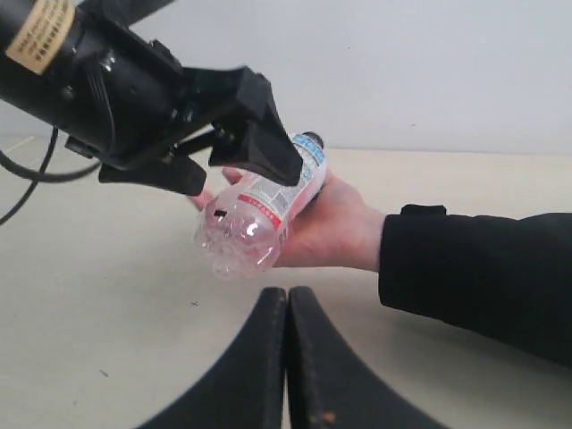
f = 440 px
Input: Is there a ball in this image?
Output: No.
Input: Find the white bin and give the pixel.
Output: Not in frame.
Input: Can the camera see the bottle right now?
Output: Yes.
